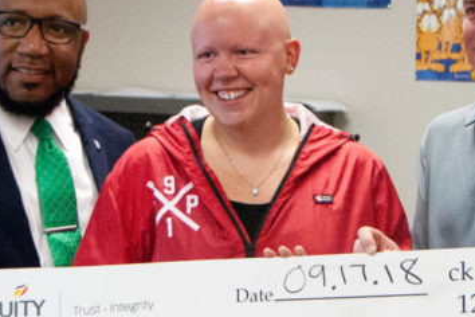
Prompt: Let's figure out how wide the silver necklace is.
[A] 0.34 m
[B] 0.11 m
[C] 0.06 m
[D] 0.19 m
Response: [B]

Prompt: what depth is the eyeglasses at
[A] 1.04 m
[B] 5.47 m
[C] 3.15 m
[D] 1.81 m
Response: [D]

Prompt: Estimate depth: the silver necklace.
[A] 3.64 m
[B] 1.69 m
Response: [B]

